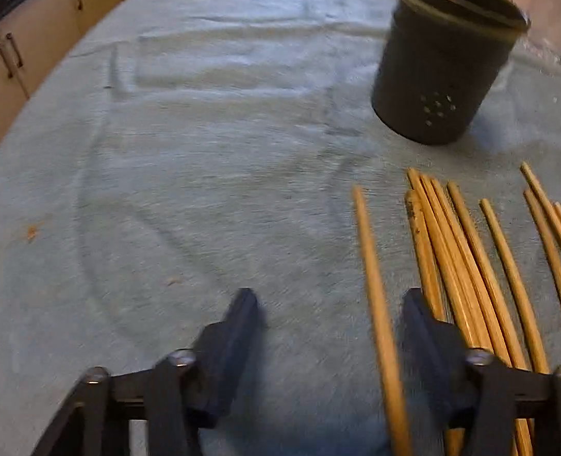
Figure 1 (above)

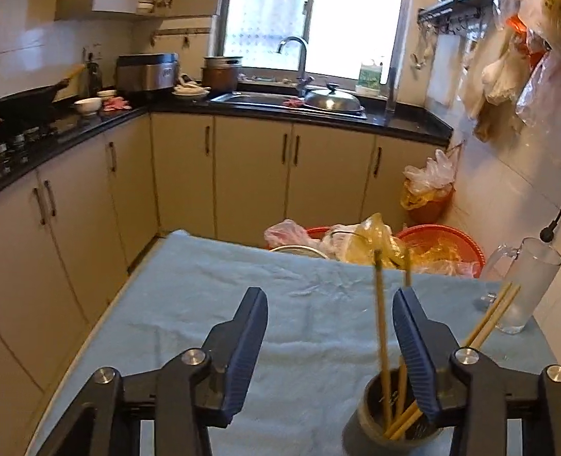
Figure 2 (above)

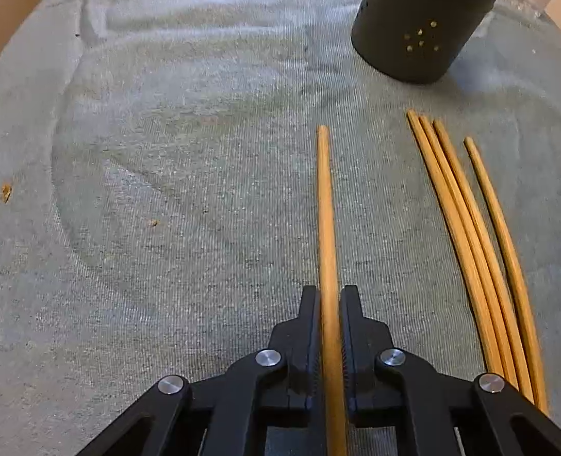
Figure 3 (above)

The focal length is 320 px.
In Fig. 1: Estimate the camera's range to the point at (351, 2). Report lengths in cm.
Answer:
30.1 cm
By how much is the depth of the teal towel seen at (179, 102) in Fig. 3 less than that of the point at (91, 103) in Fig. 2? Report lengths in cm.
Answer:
98.7 cm
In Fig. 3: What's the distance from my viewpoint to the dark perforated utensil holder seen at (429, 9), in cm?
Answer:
12.4 cm
